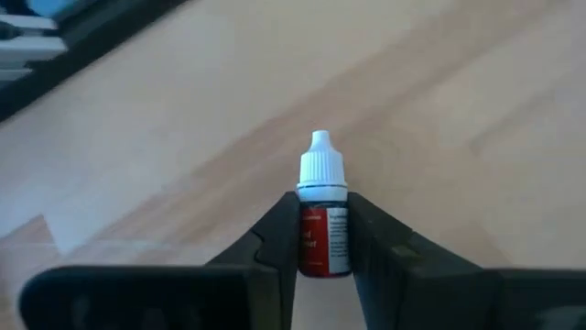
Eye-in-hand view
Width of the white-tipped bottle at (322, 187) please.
1.4 cm.
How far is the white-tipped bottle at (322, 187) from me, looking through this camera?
9.5 cm.
